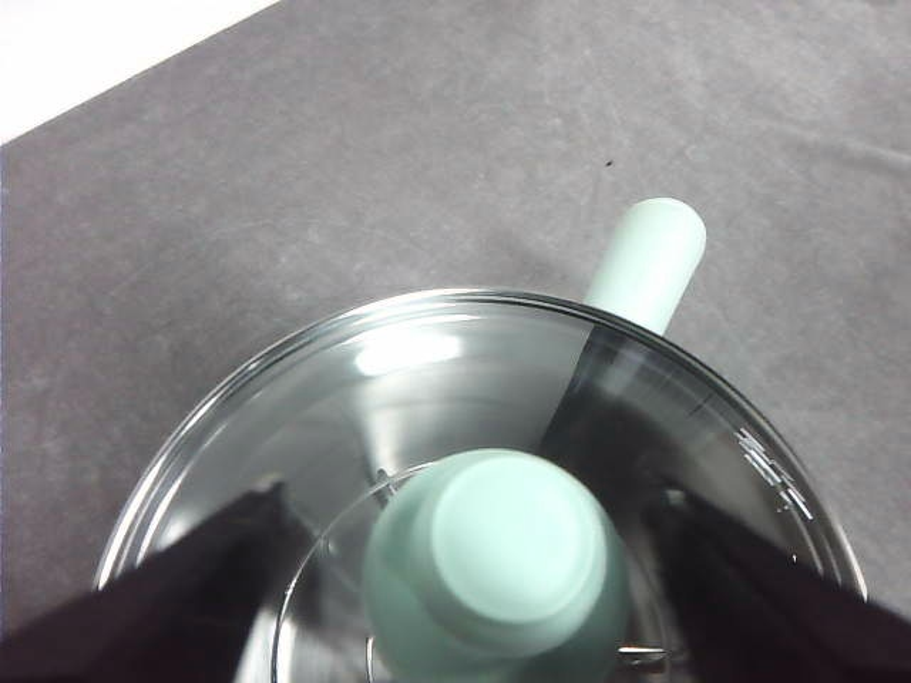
### Along the gripper's pointing direction, would the lid at 429,413 lie beyond a 100 mm advance?
no

### Sideways adjustment for the lid at 429,413?
left by 11 mm

